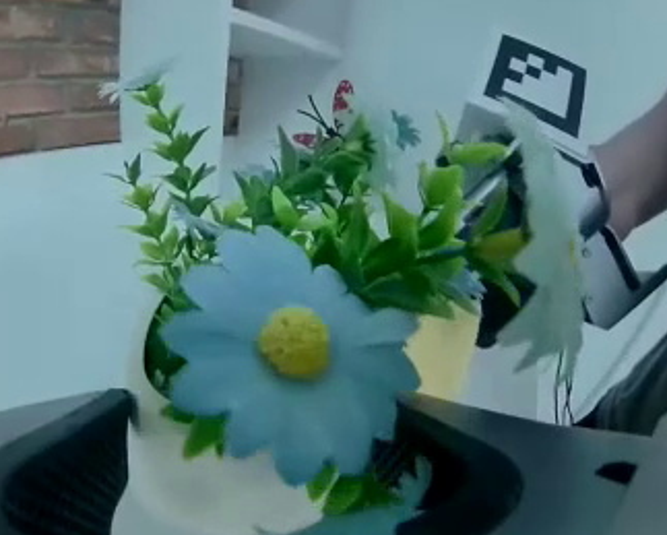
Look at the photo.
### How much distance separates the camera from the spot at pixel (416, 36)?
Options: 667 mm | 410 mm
410 mm

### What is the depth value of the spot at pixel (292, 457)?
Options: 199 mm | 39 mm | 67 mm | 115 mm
67 mm

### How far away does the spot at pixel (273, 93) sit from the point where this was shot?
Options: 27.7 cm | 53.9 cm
53.9 cm

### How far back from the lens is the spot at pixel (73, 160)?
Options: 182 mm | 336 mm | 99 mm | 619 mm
336 mm

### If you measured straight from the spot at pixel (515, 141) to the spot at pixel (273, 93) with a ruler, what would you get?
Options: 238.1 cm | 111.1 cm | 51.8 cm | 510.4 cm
51.8 cm

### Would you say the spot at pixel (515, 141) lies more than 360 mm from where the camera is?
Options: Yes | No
No

